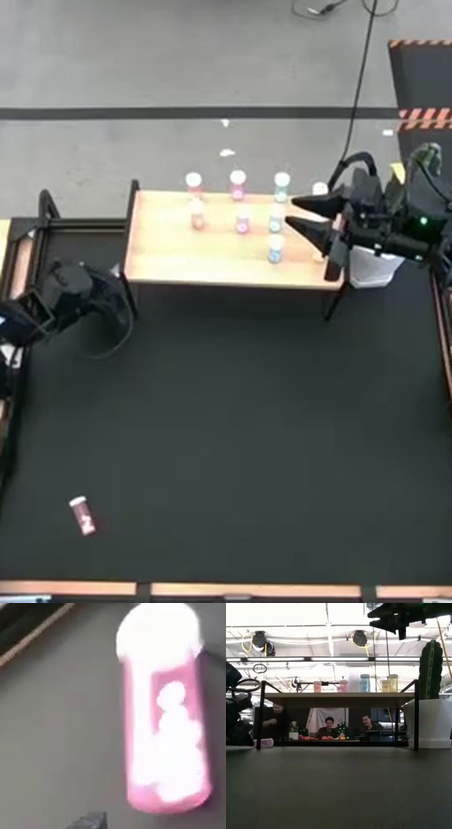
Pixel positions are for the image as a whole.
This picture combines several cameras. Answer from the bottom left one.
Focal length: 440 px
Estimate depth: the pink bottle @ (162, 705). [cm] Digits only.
12.9

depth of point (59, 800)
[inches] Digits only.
5.8

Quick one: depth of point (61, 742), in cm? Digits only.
16.2

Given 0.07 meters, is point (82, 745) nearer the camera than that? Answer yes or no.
No

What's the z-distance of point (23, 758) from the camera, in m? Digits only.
0.164

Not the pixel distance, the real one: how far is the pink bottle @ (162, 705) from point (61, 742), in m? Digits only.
0.048

